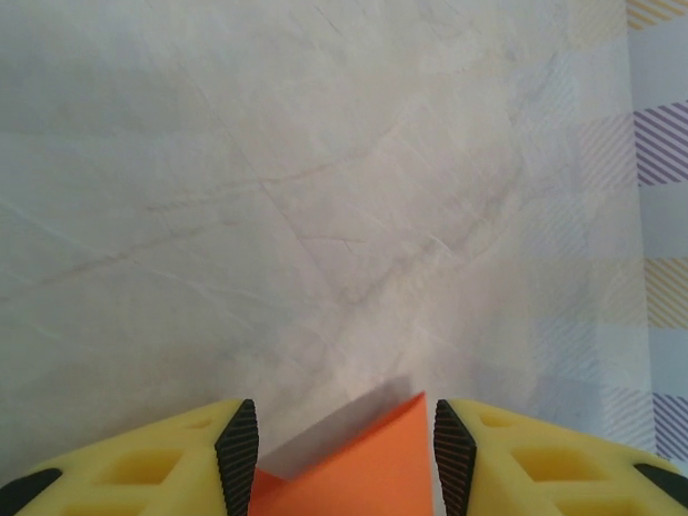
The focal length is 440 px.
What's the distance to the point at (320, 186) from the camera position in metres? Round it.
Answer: Close to 0.12 meters.
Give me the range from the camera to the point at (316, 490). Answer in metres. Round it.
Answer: Roughly 0.11 meters from the viewpoint.
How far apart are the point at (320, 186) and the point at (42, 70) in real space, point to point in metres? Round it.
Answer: I get 0.07 meters.
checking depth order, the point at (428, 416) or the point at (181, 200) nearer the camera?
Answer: That's the point at (181, 200).
